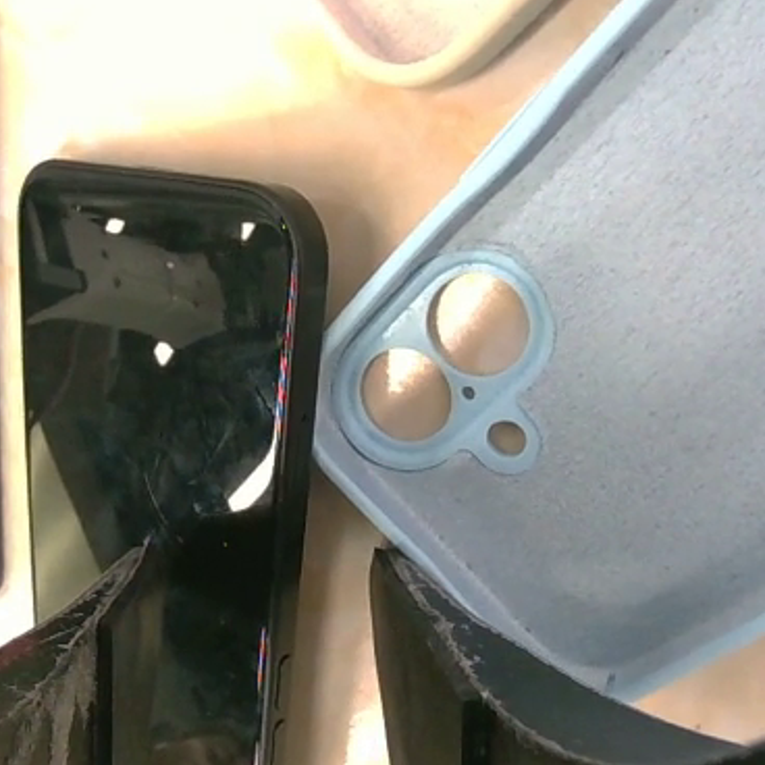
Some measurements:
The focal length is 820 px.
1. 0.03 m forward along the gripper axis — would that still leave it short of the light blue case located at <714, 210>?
Nope.
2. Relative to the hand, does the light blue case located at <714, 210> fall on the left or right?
right
